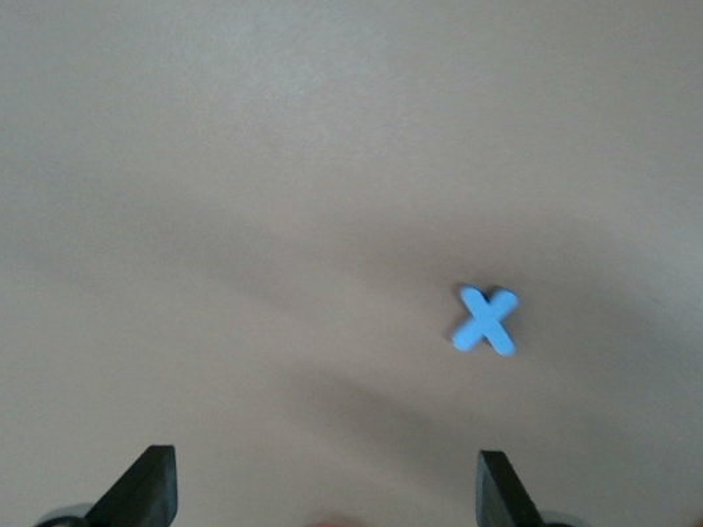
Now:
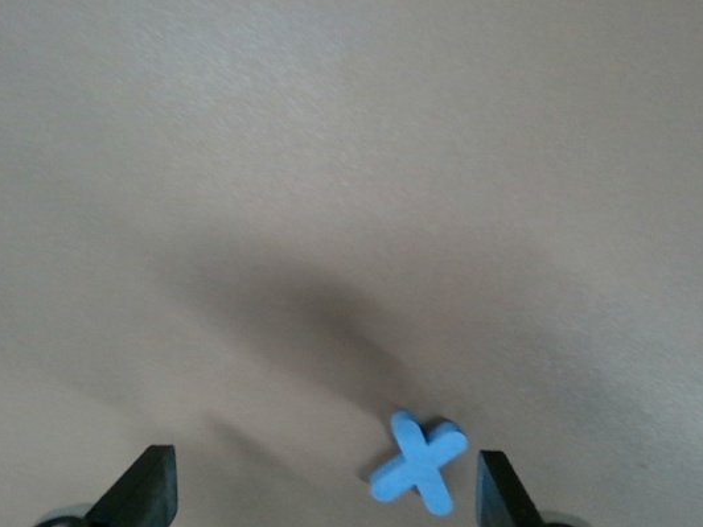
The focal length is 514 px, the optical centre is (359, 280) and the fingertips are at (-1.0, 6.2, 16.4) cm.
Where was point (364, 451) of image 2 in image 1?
[445, 319]
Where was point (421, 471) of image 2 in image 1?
[487, 324]
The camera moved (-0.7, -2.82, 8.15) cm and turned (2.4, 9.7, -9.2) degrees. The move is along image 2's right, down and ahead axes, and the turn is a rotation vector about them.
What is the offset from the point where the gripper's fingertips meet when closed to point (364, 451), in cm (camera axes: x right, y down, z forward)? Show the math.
Match in image 1: (445, 319)
Lens distortion: small
Corrected for the turn = (445, 319) rotated by (-2.4, -9.7, 9.2) degrees = (349, 346)
Parallax in y = 346 - 451 = -105 px
Pixels from centre = 346 - 280 = 66 px
Depth = (focal length × move down - pixels from centre × move ahead) / parallax = (514 × (-2.82) - 66 × 8.15) / (-105) = (-1449.48 - 537.9) / (-105) = -1987.38 / (-105) = 18.9 cm
Right of the camera = (x - centre x) × depth / focal length = (364 - 359) × 18.9 / 514 = 0.2 cm
Down from the camera = (y - centre y) × depth / focal length = (451 - 280) × 18.9 / 514 = 6.3 cm
From the fingertips = (right, down, depth) - fingertips = (0.2, 6.3, 18.9) - (-1.0, 6.2, 16.4) = (1.2, 0.1, 2.5) cm
Between the fingers? no
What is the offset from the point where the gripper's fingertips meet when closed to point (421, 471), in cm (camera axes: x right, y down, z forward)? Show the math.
Match in image 1: (487, 324)
Lens distortion: small
Corrected for the turn = (487, 324) rotated by (-2.4, -9.7, 9.2) degrees = (388, 357)
Parallax in y = 357 - 471 = -114 px
Pixels from centre = 357 - 280 = 77 px
Depth = (focal length × move down - pixels from centre × move ahead) / parallax = (514 × (-2.82) - 77 × 8.15) / (-114) = (-1449.48 - 627.55) / (-114) = -2077.03 / (-114) = 18.2 cm
Right of the camera = (x - centre x) × depth / focal length = (421 - 359) × 18.2 / 514 = 2.2 cm
Down from the camera = (y - centre y) × depth / focal length = (471 - 280) × 18.2 / 514 = 6.8 cm
From the fingertips = (right, down, depth) - fingertips = (2.2, 6.8, 18.2) - (-1.0, 6.2, 16.4) = (3.2, 0.6, 1.8) cm
Between the fingers? no
